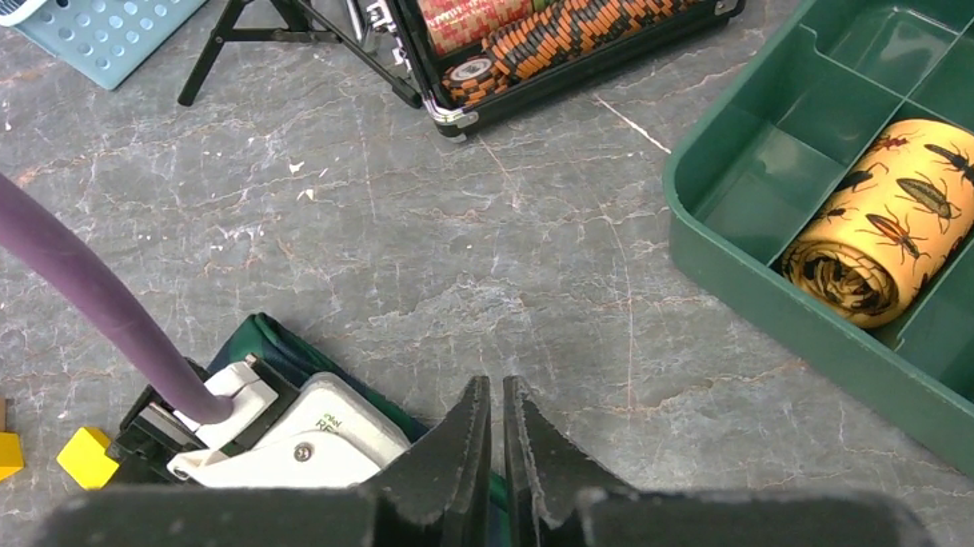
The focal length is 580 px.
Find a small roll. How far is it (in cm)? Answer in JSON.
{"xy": [877, 243], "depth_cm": 23.9}
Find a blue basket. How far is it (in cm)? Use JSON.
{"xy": [103, 34], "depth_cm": 41.6}
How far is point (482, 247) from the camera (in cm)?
35.9
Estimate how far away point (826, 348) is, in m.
0.264
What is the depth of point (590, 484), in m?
0.079
